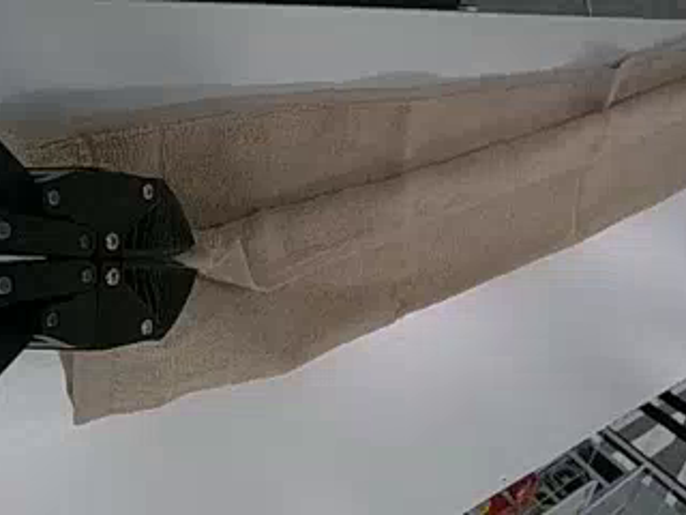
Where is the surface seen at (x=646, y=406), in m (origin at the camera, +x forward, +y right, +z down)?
(2.216, 1.469, 0.722)

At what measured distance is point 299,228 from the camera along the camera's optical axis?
0.272 m

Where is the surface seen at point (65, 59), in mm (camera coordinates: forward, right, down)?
(196, -117, -84)

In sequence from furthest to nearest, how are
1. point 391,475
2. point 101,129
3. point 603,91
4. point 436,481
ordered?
point 436,481 > point 391,475 > point 603,91 > point 101,129

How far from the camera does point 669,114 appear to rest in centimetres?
41.1

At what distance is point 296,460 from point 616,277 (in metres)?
0.409

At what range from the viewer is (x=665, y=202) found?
0.508m

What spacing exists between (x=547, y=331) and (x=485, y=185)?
0.254m

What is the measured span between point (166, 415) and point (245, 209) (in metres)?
0.149

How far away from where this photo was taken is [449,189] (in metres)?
0.314

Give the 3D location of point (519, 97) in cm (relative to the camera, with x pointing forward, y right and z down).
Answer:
(32.5, 12.5, -11.3)

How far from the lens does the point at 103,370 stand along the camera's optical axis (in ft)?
0.833

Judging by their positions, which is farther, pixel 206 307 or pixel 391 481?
pixel 391 481

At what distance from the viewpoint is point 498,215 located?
1.205 ft

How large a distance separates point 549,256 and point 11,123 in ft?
1.383

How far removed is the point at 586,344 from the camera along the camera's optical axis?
57.2cm

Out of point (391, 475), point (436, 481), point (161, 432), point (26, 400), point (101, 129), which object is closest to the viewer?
point (101, 129)

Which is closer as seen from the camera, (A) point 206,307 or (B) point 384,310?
(A) point 206,307

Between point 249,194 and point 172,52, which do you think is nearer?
point 172,52

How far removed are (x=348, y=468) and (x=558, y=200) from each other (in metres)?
0.308

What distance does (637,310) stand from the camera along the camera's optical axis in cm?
60.6

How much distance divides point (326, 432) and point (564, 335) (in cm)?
30.9

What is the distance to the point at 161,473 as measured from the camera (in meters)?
0.325
